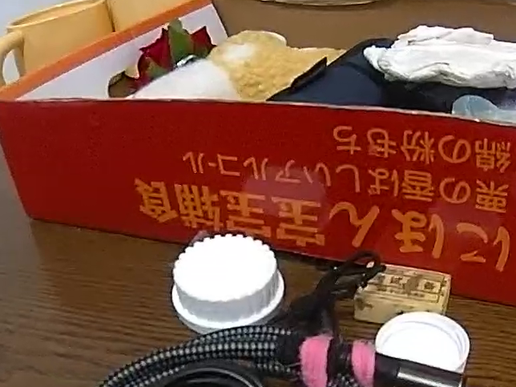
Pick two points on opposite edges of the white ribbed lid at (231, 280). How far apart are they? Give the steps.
Physical span ~ 3.9 cm
Endpoints: (172, 290), (281, 272)
Span in pixels = sqrt((281 - 172)**2 + (290 - 272)**2) = 110 px
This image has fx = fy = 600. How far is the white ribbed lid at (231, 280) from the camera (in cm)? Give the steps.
Distance from the camera = focal length * physical span / span in pixels = 600 * 3.9 / 110 = 21.3 cm
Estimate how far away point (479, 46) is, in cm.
23.7
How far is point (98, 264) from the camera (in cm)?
26.6
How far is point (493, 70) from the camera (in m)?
0.197
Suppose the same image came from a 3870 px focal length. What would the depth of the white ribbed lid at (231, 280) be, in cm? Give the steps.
Distance from the camera = focal length * physical span / span in pixels = 3870 * 3.9 / 110 = 137.2 cm
